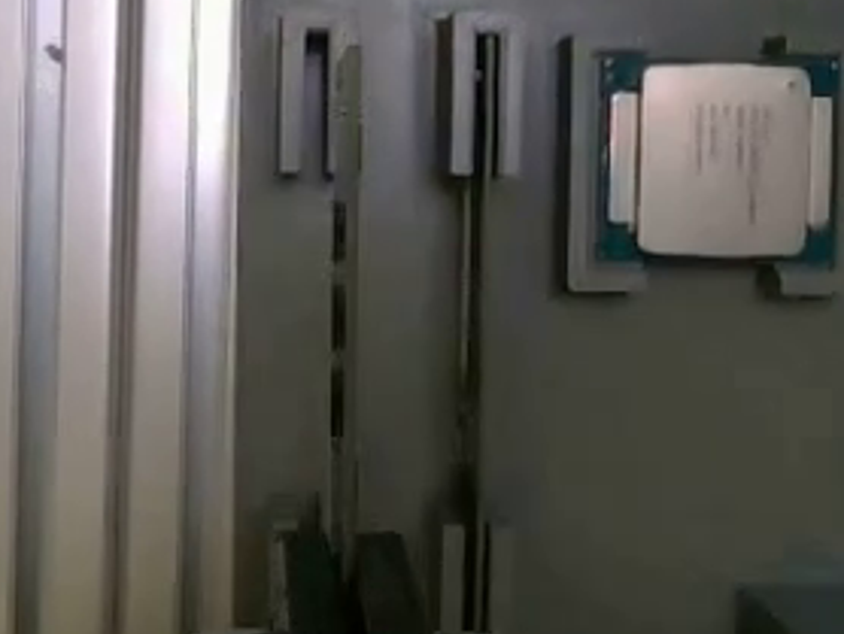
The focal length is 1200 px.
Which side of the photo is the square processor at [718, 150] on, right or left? right
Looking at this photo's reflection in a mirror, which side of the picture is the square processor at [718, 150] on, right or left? left
